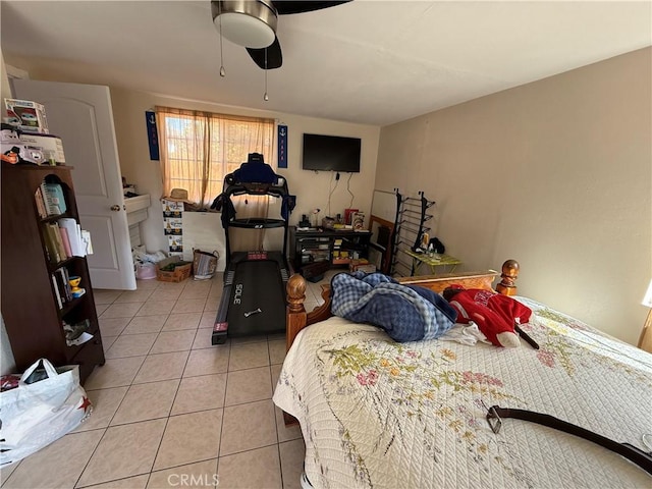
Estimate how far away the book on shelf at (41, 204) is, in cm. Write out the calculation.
Opposite edges: (38, 187), (43, 218)
Actual span ~ 17.2 cm
Span in the image = sqrt((43 - 38)**2 + (218 - 187)**2) = 31 px
Focal length ~ 260 px
Depth = focal length * actual span / span in the image = 260 * 17.2 / 31 = 144.3 cm
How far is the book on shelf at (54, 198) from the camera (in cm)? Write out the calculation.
Opposite edges: (50, 183), (58, 215)
Actual span ~ 19.6 cm
Span in the image = sqrt((58 - 50)**2 + (215 - 183)**2) = 33 px
Depth = focal length * actual span / span in the image = 260 * 19.6 / 33 = 154.4 cm
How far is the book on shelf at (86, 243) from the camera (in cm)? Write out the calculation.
Opposite edges: (85, 230), (89, 255)
Actual span ~ 16.4 cm
Span in the image = sqrt((89 - 85)**2 + (255 - 230)**2) = 25 px
Depth = focal length * actual span / span in the image = 260 * 16.4 / 25 = 170.6 cm
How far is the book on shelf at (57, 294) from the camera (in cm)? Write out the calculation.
Opposite edges: (53, 275), (62, 308)
Actual span ~ 20.3 cm
Span in the image = sqrt((62 - 53)**2 + (308 - 275)**2) = 34 px
Depth = focal length * actual span / span in the image = 260 * 20.3 / 34 = 155.2 cm
